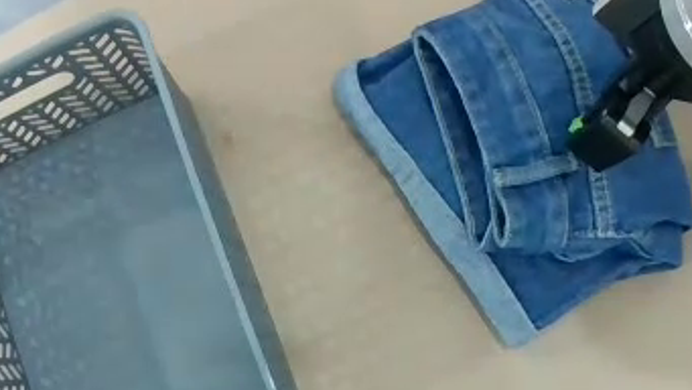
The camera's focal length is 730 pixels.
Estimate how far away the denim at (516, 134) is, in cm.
50.1
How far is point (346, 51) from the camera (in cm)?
54.8
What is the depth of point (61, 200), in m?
0.559
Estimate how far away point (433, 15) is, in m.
0.543
